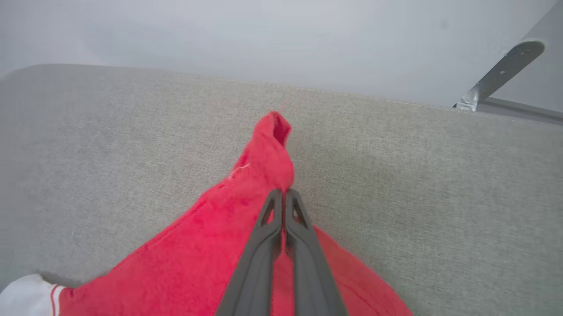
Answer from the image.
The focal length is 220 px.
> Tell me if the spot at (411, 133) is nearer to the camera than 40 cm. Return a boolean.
true
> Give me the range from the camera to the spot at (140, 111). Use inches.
The depth is 10.6 in.
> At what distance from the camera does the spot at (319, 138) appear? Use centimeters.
Depth: 22.9 cm.
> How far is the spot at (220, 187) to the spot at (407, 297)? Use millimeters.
Approximately 183 mm.
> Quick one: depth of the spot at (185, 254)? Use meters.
I'd estimate 0.196 m.
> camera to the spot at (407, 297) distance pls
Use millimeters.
Approximately 171 mm.
